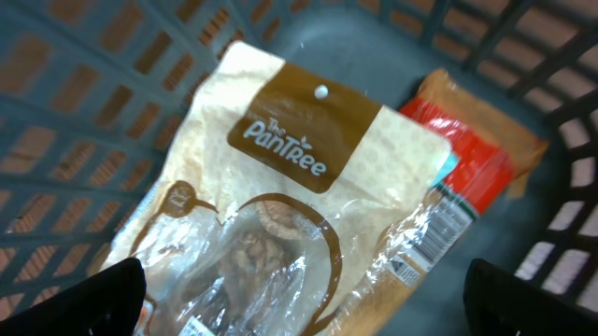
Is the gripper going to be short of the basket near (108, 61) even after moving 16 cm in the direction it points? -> No
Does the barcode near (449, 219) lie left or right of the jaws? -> Right
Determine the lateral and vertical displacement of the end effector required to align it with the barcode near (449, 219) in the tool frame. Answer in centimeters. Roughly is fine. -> Right 10 cm; down 4 cm
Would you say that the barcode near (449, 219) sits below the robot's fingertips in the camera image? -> No
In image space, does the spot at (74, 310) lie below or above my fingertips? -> Below
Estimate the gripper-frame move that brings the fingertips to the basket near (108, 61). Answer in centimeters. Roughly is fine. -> Left 9 cm; up 6 cm; forward 8 cm
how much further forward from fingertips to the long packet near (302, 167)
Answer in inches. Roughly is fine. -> About 3 in
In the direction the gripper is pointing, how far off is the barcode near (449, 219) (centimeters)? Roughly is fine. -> About 9 cm
